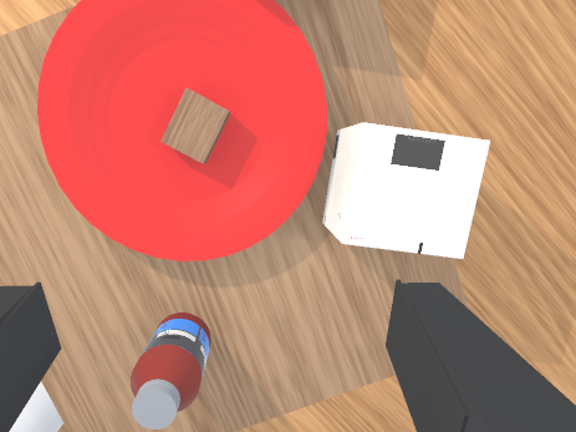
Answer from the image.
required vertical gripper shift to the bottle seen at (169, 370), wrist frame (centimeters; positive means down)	16.7
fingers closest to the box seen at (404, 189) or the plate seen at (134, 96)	box
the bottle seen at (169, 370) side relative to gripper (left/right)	left
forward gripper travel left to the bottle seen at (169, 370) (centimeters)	15.0
